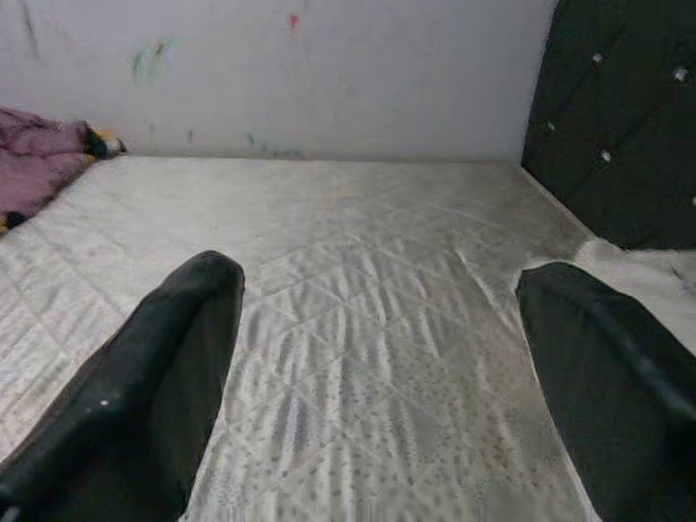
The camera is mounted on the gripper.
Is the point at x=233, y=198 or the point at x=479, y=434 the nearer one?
the point at x=479, y=434
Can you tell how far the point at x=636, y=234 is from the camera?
857 millimeters
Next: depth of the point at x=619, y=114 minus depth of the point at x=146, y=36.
-325 millimeters
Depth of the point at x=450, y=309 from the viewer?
759 millimeters
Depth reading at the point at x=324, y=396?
588 millimeters
